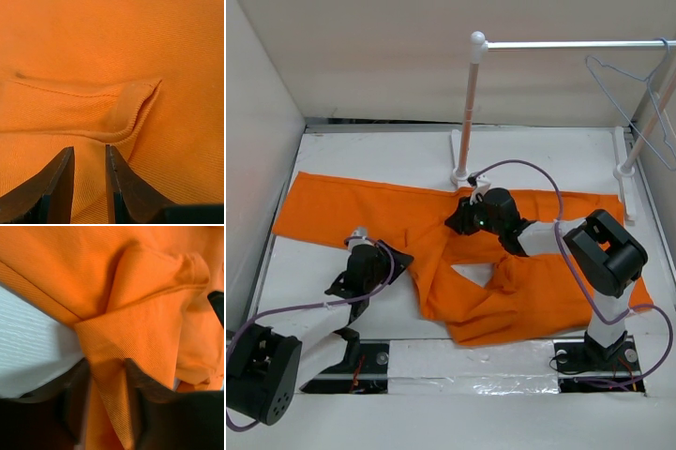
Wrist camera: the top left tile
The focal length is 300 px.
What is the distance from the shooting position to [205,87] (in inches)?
7.13

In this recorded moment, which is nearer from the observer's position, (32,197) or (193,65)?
(32,197)

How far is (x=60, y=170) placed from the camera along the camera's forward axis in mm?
112

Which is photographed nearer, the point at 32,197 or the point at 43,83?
the point at 32,197

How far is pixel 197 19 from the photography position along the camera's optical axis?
0.20m

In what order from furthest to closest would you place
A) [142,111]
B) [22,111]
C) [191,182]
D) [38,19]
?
[38,19], [22,111], [142,111], [191,182]

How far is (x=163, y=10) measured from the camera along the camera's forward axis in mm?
210

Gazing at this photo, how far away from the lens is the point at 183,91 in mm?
186

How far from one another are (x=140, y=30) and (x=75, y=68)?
0.186 feet

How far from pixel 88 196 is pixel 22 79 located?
0.10m

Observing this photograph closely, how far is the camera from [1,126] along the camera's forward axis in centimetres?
22.2

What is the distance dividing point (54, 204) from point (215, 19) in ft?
0.51

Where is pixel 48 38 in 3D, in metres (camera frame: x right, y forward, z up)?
(-0.054, 0.252, 0.062)

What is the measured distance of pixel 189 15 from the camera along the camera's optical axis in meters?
0.20

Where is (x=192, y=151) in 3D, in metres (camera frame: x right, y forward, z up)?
(0.044, 0.167, -0.022)

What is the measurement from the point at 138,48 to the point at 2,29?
0.480ft

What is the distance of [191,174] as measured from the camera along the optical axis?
161mm

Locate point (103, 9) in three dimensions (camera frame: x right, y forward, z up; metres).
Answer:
(-0.007, 0.235, 0.080)

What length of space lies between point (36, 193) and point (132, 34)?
158 mm

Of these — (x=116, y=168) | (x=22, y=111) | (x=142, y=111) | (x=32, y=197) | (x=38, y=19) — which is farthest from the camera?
(x=38, y=19)

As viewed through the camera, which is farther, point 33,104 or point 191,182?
point 33,104

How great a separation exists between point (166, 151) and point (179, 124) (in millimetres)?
18

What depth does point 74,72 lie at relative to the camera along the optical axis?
0.756 ft
